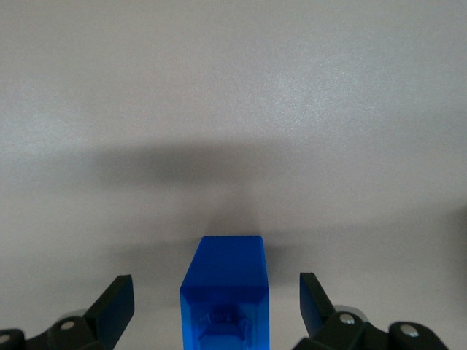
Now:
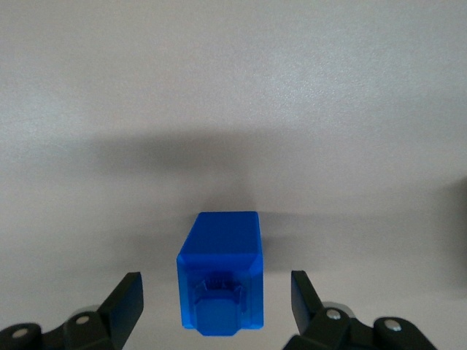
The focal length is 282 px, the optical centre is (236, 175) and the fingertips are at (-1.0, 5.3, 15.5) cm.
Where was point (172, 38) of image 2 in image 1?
[177, 62]
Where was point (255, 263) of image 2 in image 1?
[261, 294]
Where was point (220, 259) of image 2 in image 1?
[224, 291]
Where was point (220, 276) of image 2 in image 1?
[224, 309]
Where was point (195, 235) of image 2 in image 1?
[198, 261]
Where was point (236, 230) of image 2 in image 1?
[241, 257]
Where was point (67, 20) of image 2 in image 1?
[73, 44]
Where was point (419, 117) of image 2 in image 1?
[421, 132]
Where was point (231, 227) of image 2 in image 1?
[235, 254]
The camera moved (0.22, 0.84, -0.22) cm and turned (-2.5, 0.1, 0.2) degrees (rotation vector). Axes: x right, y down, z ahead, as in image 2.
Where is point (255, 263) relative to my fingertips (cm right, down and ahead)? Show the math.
Match in image 1: (261, 294)
Lens distortion: small
With the camera's turn undone = (261, 294) rotated by (2.5, -0.1, -0.2) degrees = (260, 280)
Parallax in y = 280 - 263 = 17 px
Pixels from centre = 280 - 175 = 105 px
Depth = (focal length · move down - pixels from centre · move ahead) / parallax = (282 · 0.84 - 105 · (-0.22)) / 17 = (236.88 - (-23.1)) / 17 = 259.98 / 17 = 15.3 cm
Right of the camera = (x - centre x) · depth / focal length = (255 - 236) · 15.3 / 282 = 1.0 cm
Down from the camera = (y - centre y) · depth / focal length = (263 - 175) · 15.3 / 282 = 4.8 cm
Offset = (right, down, depth) - fingertips = (1.0, 4.8, 15.3) - (-1.0, 5.3, 15.5) = (2.0, -0.5, -0.2) cm
Between the fingers? maybe
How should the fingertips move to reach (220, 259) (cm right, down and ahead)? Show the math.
Match in image 1: (224, 291)
Lens distortion: small
With the camera's turn undone = (224, 291) rotated by (2.5, -0.1, -0.2) degrees = (224, 277)
Parallax in y = 277 - 259 = 18 px
Pixels from centre = 277 - 175 = 102 px
Depth = (focal length · move down - pixels from centre · move ahead) / parallax = (282 · 0.84 - 102 · (-0.22)) / 18 = (236.88 - (-22.44)) / 18 = 259.32 / 18 = 14.4 cm
Right of the camera = (x - centre x) · depth / focal length = (220 - 236) · 14.4 / 282 = -0.8 cm
Down from the camera = (y - centre y) · depth / focal length = (259 - 175) · 14.4 / 282 = 4.3 cm
Offset = (right, down, depth) - fingertips = (-0.8, 4.3, 14.4) - (-1.0, 5.3, 15.5) = (0.2, -1.0, -1.1) cm
Between the fingers? maybe
